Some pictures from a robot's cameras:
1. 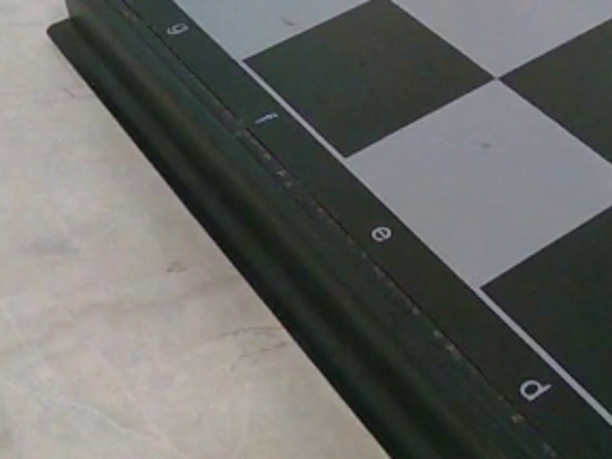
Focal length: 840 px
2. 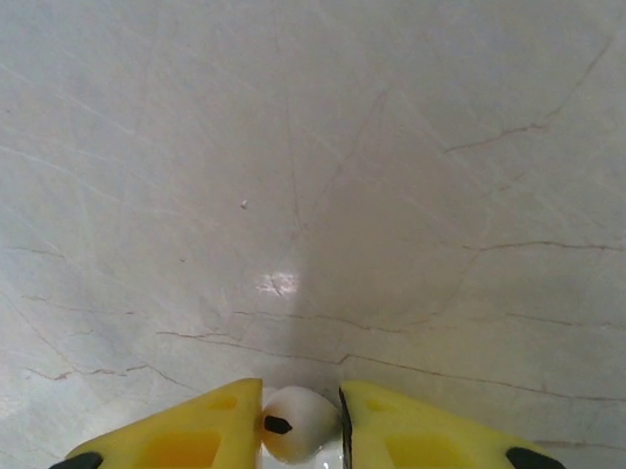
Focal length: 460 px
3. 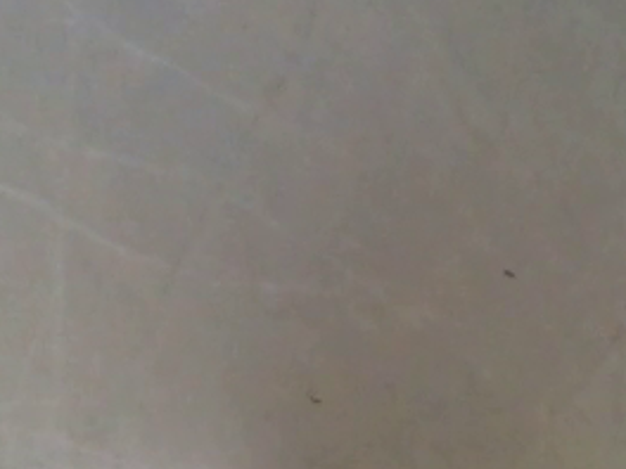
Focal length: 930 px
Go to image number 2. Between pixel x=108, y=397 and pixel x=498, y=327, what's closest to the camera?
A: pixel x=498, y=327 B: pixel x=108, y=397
A
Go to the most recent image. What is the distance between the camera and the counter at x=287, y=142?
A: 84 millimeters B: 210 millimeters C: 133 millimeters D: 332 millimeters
A
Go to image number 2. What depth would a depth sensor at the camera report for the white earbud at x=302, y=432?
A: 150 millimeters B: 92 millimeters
B
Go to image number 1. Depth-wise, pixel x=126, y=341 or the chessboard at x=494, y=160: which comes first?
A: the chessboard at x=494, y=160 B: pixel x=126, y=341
A
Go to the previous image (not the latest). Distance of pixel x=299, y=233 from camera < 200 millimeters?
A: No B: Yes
B
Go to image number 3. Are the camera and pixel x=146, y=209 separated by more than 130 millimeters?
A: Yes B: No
B
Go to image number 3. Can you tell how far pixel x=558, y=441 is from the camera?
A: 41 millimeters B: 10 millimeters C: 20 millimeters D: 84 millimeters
D
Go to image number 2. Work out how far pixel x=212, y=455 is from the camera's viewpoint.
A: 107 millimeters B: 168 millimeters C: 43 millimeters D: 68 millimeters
D
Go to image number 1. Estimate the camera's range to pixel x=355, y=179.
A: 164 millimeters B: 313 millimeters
A
